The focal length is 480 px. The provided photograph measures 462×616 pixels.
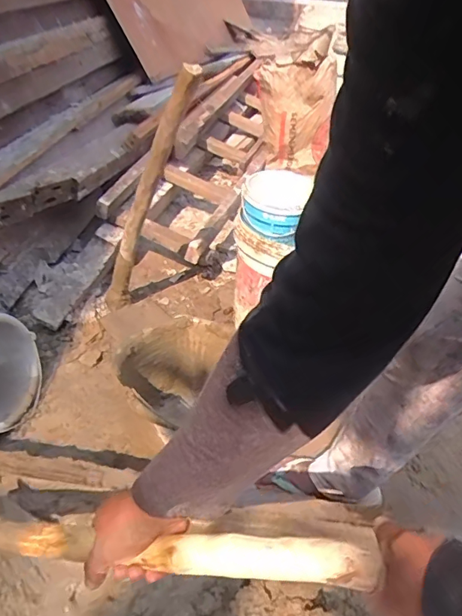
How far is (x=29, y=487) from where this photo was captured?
0.83 m

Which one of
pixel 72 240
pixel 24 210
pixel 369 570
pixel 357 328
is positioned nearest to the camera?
pixel 357 328

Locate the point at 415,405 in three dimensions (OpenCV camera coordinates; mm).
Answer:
(272, 144, 703)

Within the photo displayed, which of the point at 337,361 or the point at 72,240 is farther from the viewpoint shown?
the point at 72,240

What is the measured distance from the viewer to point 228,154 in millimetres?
2263

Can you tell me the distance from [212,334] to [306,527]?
444 mm

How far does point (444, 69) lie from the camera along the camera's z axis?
0.26 meters

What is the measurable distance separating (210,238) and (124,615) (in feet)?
3.33

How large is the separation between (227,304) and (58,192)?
1.946 feet

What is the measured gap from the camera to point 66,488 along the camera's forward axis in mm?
823

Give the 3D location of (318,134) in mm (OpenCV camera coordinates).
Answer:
(333, -662, 1824)

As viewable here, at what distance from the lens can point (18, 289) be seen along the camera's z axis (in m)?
1.40

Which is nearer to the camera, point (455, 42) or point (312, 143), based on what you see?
point (455, 42)

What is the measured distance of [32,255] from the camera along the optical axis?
4.656ft

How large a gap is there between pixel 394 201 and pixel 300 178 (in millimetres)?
899

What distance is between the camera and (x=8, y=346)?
3.665 ft

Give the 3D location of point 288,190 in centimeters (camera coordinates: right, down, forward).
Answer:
(13.4, -27.7, 112.3)

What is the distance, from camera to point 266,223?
110.1 cm

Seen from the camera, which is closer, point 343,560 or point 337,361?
point 337,361

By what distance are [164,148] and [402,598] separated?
88.9 cm

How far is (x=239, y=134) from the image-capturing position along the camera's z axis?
8.080ft

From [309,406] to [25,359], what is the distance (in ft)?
3.18

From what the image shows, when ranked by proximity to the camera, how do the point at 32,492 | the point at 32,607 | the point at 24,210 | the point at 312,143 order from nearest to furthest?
the point at 32,607
the point at 32,492
the point at 24,210
the point at 312,143
